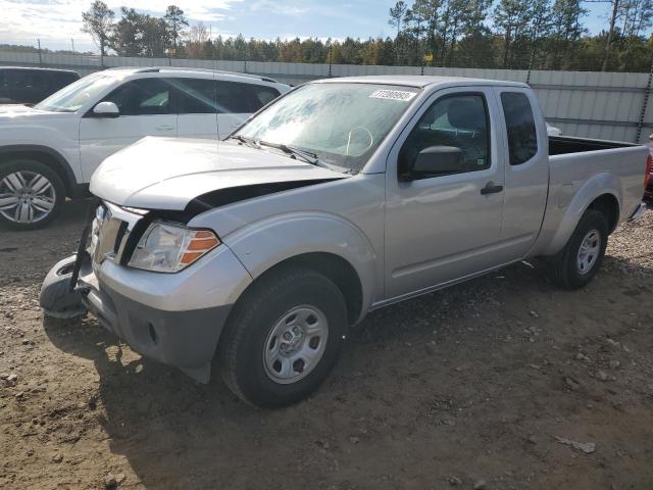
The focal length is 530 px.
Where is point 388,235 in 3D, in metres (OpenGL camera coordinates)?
(0.39, 0.06, -3.34)

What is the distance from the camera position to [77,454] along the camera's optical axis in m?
2.70

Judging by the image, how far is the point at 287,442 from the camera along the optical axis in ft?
9.40

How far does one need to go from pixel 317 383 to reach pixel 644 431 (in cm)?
195

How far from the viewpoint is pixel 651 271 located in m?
5.84

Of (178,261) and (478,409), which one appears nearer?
(178,261)

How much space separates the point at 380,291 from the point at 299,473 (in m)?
1.27

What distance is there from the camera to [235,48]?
2618 inches

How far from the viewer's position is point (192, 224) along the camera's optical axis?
259 centimetres

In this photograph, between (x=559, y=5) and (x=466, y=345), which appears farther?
(x=559, y=5)

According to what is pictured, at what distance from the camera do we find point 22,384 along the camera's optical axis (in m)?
3.24

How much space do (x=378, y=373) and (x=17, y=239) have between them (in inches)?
180

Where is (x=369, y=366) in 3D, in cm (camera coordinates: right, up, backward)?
(30, -84, -366)

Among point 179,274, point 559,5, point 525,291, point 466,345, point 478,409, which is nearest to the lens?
point 179,274

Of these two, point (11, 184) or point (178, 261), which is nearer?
point (178, 261)

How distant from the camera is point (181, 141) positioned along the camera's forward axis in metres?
3.82

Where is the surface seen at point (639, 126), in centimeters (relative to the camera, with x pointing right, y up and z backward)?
(839, 319, -1422)

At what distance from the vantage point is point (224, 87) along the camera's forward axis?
761 centimetres

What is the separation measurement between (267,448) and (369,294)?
1.11 m

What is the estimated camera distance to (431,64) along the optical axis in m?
36.9

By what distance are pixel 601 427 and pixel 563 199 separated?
2133 millimetres

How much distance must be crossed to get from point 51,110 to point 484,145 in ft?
17.6

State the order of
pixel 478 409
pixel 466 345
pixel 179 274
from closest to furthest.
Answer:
pixel 179 274 → pixel 478 409 → pixel 466 345
